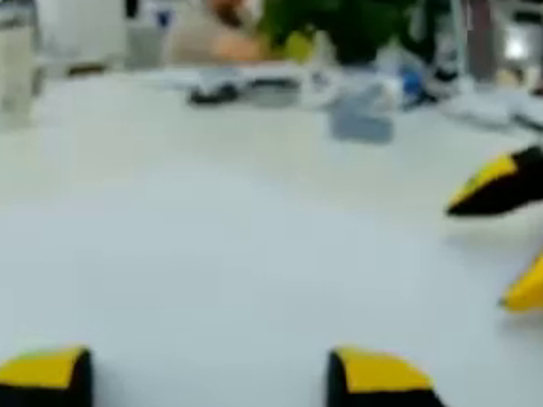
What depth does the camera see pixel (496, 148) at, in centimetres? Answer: About 41.4 cm.
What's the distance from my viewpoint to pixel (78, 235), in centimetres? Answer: About 20.8 cm.
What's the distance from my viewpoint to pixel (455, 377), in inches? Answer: About 4.9 in.
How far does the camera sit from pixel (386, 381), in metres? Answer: About 0.092 m.
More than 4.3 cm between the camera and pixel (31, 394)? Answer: Yes.
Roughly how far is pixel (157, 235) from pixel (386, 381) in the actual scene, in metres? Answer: About 0.156 m.
